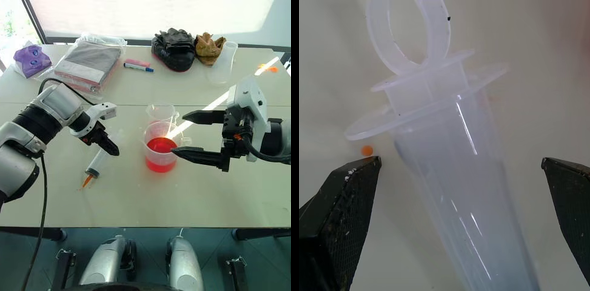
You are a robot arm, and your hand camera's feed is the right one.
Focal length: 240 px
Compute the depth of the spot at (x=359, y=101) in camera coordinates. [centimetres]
9.4 cm.
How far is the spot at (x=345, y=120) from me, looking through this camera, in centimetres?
9.6 cm.
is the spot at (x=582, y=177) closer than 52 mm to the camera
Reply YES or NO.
NO.
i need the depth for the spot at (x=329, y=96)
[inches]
3.6 in.
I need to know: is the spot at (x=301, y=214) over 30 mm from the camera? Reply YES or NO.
YES.
